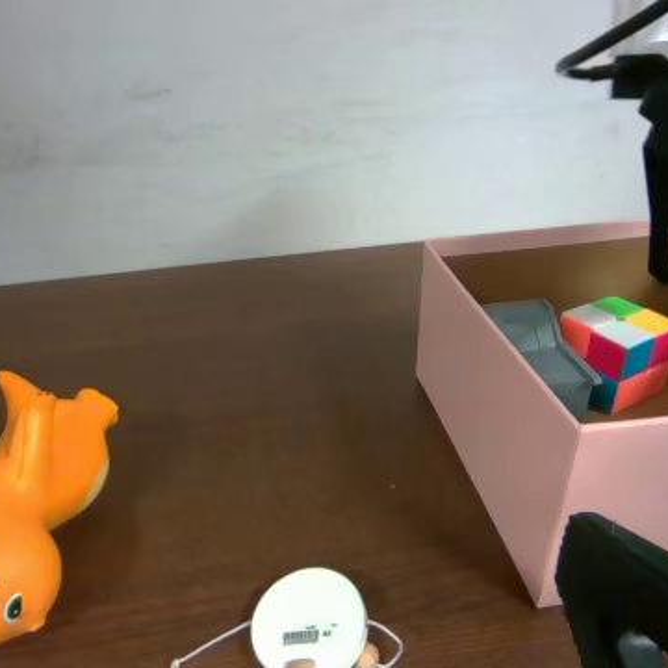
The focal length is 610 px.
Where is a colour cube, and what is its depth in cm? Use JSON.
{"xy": [620, 334], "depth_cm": 34.7}
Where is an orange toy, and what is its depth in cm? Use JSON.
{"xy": [36, 483], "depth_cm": 27.8}
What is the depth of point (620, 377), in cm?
34.8
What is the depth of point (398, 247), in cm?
62.7
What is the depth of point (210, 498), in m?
0.34
